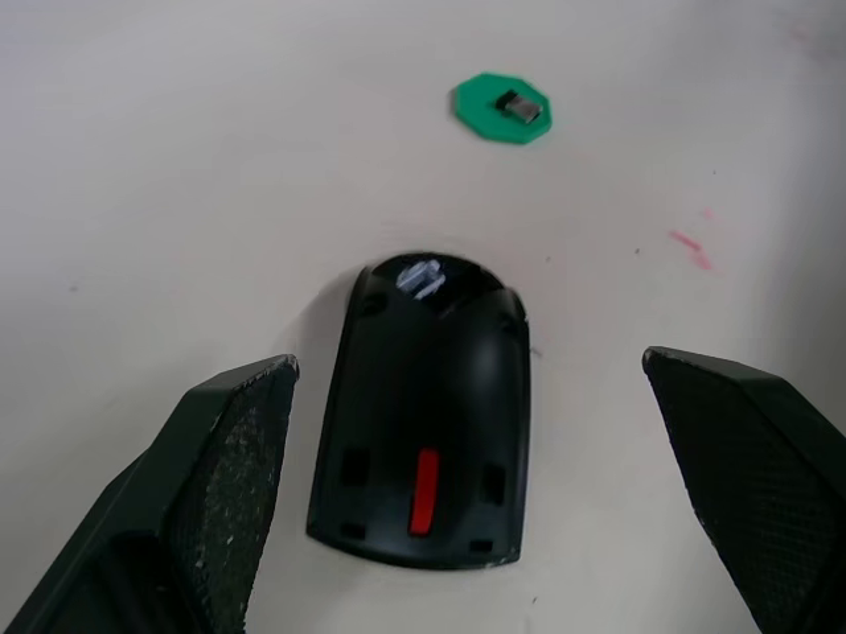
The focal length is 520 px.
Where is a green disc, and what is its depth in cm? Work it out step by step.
Position in the image: (477, 95)
Edges: (455, 101), (550, 116)
Span in the image = √((550 - 455)² + (116 - 101)²) = 96 px
Actual span ≈ 4.5 cm
Distance = focal length × actual span / span in the image = 520 × 4.5 / 96 = 24.4 cm
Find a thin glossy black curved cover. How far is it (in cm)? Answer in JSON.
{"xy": [424, 456], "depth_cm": 13.6}
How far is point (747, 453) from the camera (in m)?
0.072
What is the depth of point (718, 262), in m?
0.212
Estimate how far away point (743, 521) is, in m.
0.074
